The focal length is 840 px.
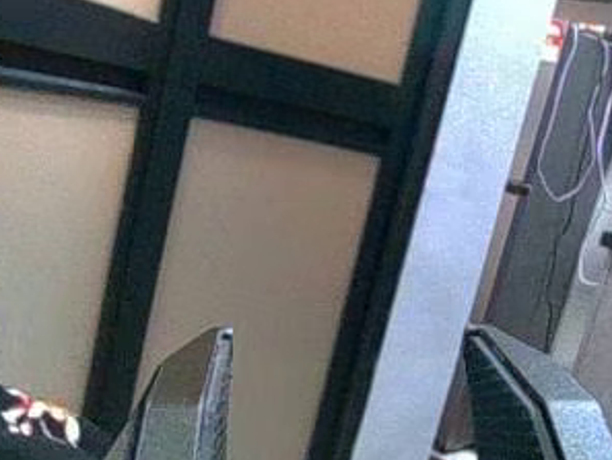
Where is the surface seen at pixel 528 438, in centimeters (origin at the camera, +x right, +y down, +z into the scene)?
(2.3, 2.1, 8.6)

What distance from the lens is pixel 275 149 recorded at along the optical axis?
100.2 centimetres

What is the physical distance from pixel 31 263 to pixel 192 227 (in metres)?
0.196

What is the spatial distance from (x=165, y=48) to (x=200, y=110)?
0.082 metres

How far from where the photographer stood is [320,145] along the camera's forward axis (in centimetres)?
103.0

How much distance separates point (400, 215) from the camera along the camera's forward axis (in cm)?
108.9

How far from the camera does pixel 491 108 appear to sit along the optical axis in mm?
1158

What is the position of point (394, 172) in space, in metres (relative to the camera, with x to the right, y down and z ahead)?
(0.114, -0.075, 1.081)

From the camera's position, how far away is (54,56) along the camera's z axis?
2.653 feet

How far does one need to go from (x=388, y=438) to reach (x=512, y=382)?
1.148 meters

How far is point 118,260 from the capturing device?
3.063 feet

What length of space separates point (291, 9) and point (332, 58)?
8.2 cm

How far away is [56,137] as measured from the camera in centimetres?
83.6

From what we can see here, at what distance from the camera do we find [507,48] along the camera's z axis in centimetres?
114.7

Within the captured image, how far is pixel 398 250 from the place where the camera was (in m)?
1.100

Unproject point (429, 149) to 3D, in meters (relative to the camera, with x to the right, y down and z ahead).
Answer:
(0.160, -0.105, 1.089)

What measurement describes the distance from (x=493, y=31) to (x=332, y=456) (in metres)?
0.608
